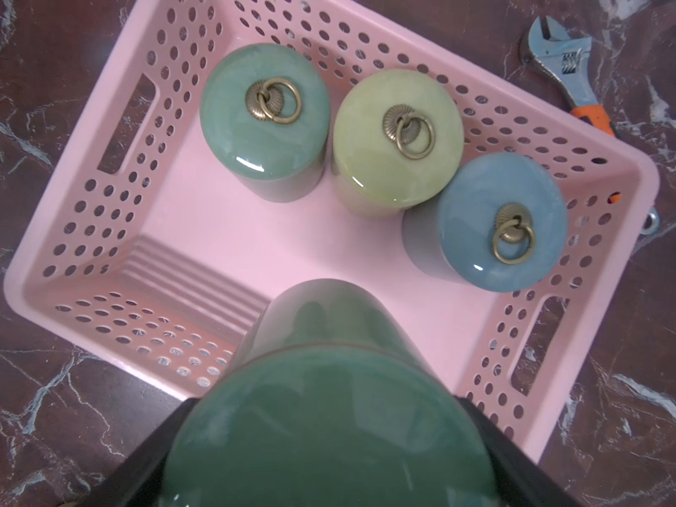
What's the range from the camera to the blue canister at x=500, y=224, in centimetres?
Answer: 16.8
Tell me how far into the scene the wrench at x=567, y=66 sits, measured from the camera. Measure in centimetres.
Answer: 26.2
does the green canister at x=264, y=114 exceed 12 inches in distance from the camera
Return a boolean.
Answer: False
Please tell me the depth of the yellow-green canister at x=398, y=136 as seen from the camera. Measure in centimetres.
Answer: 15.9
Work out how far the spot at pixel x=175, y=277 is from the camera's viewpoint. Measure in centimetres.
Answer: 24.9
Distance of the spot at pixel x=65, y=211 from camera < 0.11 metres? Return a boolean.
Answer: False
